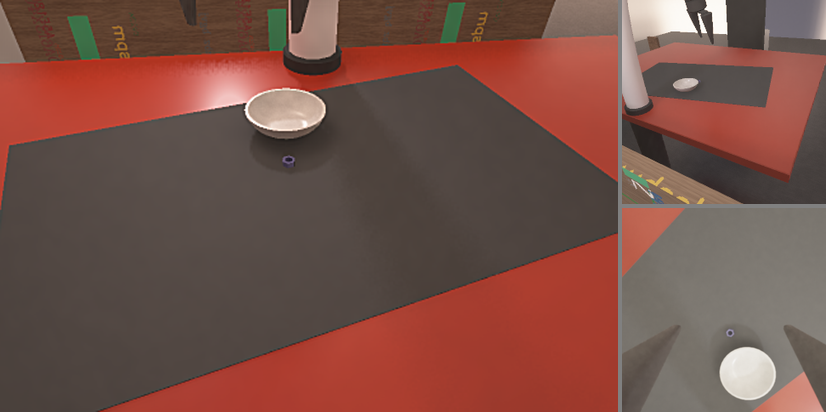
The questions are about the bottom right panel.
Question: In the direction the gripper is pointing, how far off is the bowl? Report lengths in meters.
Answer: 0.128

Question: In the direction the gripper is pointing, how far off is the nut? Report lengths in meters.
Answer: 0.148

Question: Operator question: how far should I jog the arm left/right and up/down to center on the nut? Report lengths in meters. Count right and up as positive.
Answer: [-0.007, -0.088]

Question: The bowl sideways from the fingers: how far? Report lengths in meters. Use signs: + is right.
Answer: 0.028

Question: In the gripper's camera frame: up or down to point at the bowl?
Answer: down

